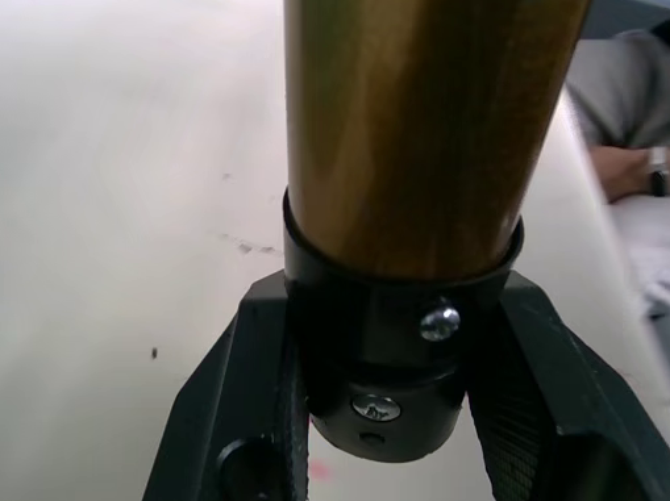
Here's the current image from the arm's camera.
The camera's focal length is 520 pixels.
[request] I'd like the distance from the camera to the spot at pixel x=419, y=254. [cm] Leave out the unit.
[reply] 6.1
[request] The spot at pixel x=646, y=92 vs the spot at pixel x=529, y=499: is the first one farther from the camera?
[reply] yes
[request] is the spot at pixel x=654, y=84 nearer to camera compared to the spot at pixel x=535, y=330
[reply] no
[request] How far off is the spot at pixel x=303, y=280 from whoever took this picture (cm)? Leave out the unit.
[reply] 7.1
[request] What distance is the spot at pixel x=508, y=339 from the camera at (cm)? Leave out the unit.
[reply] 7.0
